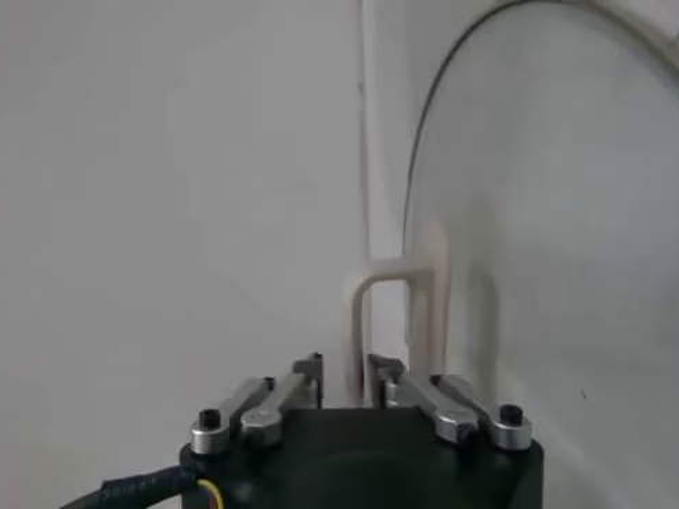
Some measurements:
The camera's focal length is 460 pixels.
I want to know how far the point at 172,440 is from the camera. A rough figure will do.
Answer:
22 inches
Checking: how far is the point at 172,440 from the point at 278,342? A rough figure will do.
Answer:
8 inches
distance camera the point at 130,352
A rough figure will do.
Answer:
21 inches
What depth does the camera see the point at 382,321 at? A rough figure will do.
Answer:
19 inches
Can you see whether the point at 140,417 or the point at 118,24 is farther from the camera?
Answer:
the point at 140,417
Straight-line distance, the point at 382,321 to the point at 130,352? A rough figure will do.
Answer:
12 inches
The point at 278,342 is how far from the camera? A rough figure will do.
Answer:
22 inches
